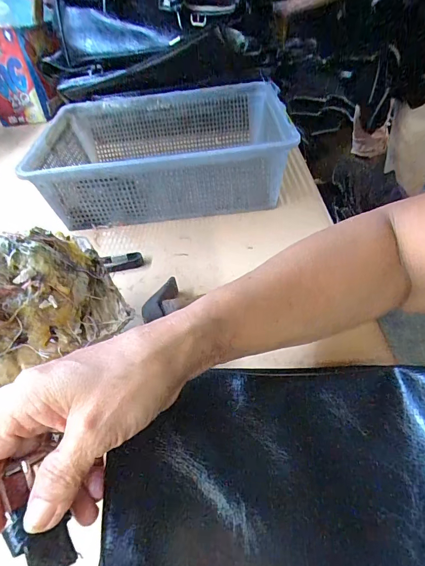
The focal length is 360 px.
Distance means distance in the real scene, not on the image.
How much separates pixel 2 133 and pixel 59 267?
25.90 inches

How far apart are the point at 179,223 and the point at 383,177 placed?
1.09m

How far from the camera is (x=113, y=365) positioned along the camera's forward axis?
0.552 feet

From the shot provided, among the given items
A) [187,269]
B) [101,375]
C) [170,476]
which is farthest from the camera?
[187,269]

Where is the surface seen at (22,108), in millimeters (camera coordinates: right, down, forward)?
(-389, -358, 748)

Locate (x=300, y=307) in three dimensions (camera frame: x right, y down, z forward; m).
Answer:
(0.054, 0.015, 0.224)

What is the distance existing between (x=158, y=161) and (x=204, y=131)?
0.744ft

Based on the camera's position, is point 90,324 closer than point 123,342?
No

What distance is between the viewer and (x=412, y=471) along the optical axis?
0.686 feet

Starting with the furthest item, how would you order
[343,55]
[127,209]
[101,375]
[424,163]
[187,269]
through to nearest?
[424,163] > [343,55] > [127,209] > [187,269] > [101,375]

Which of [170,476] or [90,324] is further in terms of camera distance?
[90,324]

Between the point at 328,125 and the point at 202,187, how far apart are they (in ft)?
4.83

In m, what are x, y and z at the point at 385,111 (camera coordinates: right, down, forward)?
(0.597, -0.590, 1.257)

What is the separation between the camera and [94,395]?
6.35 inches

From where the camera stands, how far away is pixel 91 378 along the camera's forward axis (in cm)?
16.4

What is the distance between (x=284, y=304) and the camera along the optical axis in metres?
0.22

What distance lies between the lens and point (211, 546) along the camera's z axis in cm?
19.9

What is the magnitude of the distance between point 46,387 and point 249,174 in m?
0.32

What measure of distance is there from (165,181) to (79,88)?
0.34m

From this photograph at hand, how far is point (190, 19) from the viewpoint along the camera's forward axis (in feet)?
1.90

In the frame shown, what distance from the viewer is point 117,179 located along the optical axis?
1.289ft

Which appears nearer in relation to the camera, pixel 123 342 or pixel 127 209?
pixel 123 342

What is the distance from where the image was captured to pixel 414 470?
20.9 centimetres
